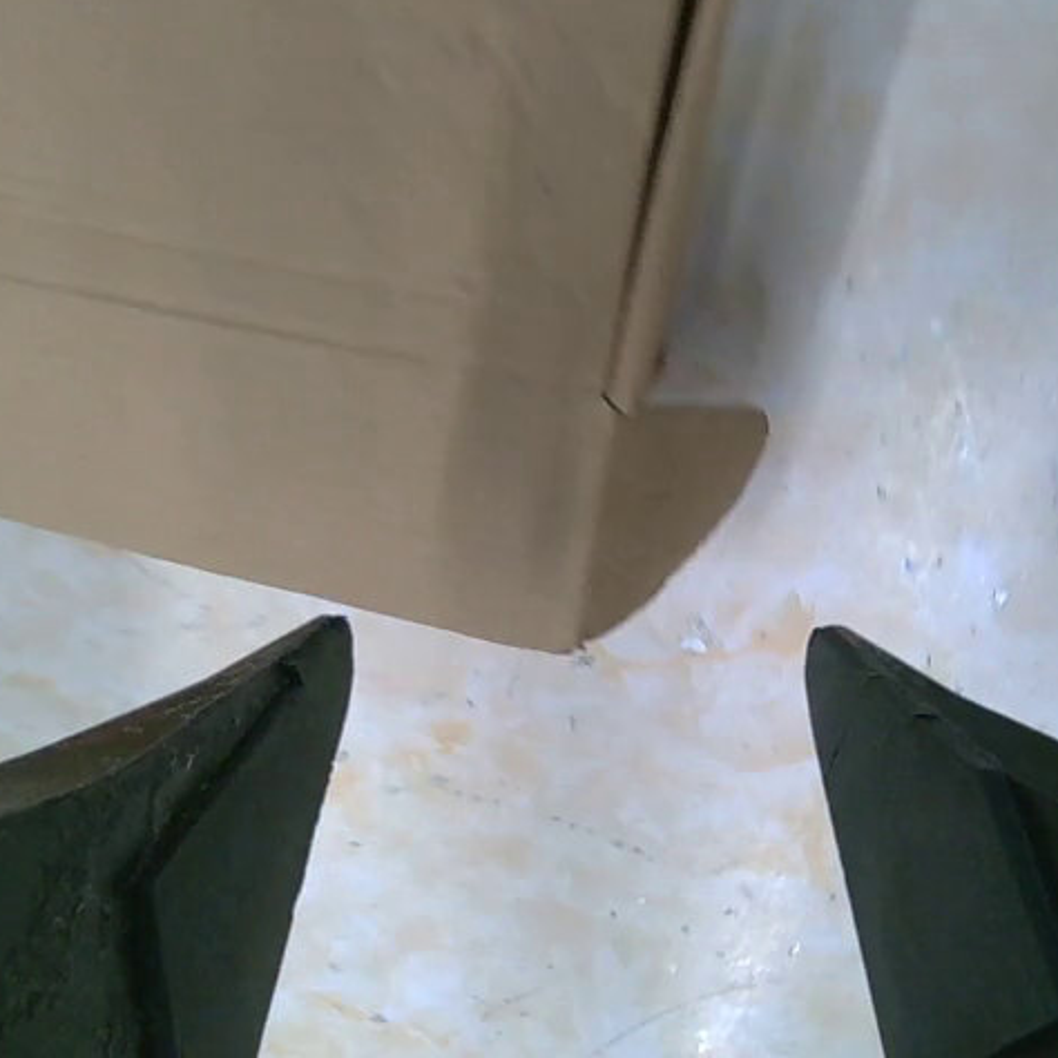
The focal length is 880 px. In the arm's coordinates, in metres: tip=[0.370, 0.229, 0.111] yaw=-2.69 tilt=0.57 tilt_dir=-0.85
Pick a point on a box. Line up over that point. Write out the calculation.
Box: at (275, 286)
Spot straight below the gripper: (600, 572)
Offset right in the picture ≈ -0.064 m
Offset up in the picture ≈ 0.056 m
Picture right, in the arm's axes = (cos(yaw), sin(yaw)) = (cos(-2.69), sin(-2.69)) = (-0.900, -0.436)
Picture up, in the arm's axes = (-sin(yaw), cos(yaw)) = (0.436, -0.900)
Move = offset right × picture right + offset up × picture up = -0.064 × (-0.900, -0.436) + 0.056 × (0.436, -0.900) = (0.082, -0.022) m
New position = tip + move = (0.370, 0.229) + (0.082, -0.022) = (0.452, 0.207) m
Length of the move = √(0.082² + (-0.022)²) = 0.085 m
Lined up to begin with (within 0.02 m)? 0.085 ≥ 0.02, so no
